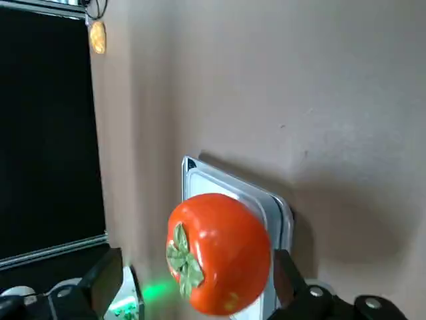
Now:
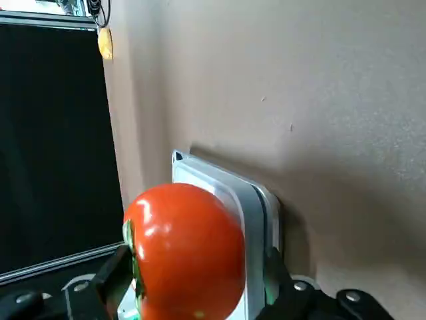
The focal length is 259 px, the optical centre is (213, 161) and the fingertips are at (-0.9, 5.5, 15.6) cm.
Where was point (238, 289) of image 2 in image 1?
[262, 283]
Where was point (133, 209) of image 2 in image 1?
[181, 214]
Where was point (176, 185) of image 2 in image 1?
[213, 195]
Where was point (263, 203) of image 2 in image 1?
[281, 212]
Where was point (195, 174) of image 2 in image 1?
[217, 183]
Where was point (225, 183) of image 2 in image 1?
[250, 194]
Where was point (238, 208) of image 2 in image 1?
[263, 216]
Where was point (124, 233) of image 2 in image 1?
[174, 234]
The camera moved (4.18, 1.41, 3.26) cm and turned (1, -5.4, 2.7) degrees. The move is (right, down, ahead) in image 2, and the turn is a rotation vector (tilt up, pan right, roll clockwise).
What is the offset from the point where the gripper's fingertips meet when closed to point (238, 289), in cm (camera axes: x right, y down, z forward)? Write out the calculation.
Match in image 1: (262, 283)
Lens distortion: small
Corrected for the turn = (262, 283) rotated by (-1, 5.4, -2.7) degrees = (294, 288)
Shift in x = 294 − 238 = 56 px
Pixels from centre = 294 − 213 = 81 px
Depth = (focal length × move right − pixels from centre × move ahead) / shift = (259 × 4.18 − 81 × 3.26) / 56 = (1082.62 − 264.06) / 56 = 818.56 / 56 = 14.6 cm
Right of the camera = (x − centre x) × depth / focal length = (238 − 213) × 14.6 / 259 = 1.4 cm
Down from the camera = (y − centre y) × depth / focal length = (289 − 161) × 14.6 / 259 = 7.2 cm
From the fingertips = (right, down, depth) − fingertips = (1.4, 7.2, 14.6) − (-0.9, 5.5, 15.6) = (2.3, 1.7, -1.0) cm
Between the fingers? maybe
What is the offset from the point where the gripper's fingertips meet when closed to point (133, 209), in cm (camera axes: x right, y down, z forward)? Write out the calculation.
Match in image 1: (181, 214)
Lens distortion: small
Corrected for the turn = (181, 214) rotated by (-1, 5.4, -2.7) degrees = (208, 219)
Shift in x = 208 − 133 = 75 px
Pixels from centre = 208 − 213 = -5 px
Depth = (focal length × move right − pixels from centre × move ahead) / shift = (259 × 4.18 − (-5) × 3.26) / 75 = (1082.62 − (-16.3)) / 75 = 1098.92 / 75 = 14.7 cm
Right of the camera = (x − centre x) × depth / focal length = (133 − 213) × 14.7 / 259 = -4.5 cm
Down from the camera = (y − centre y) × depth / focal length = (209 − 161) × 14.7 / 259 = 2.7 cm
From the fingertips = (right, down, depth) − fingertips = (-4.5, 2.7, 14.7) − (-0.9, 5.5, 15.6) = (-3.6, -2.8, -0.9) cm
Between the fingers? no
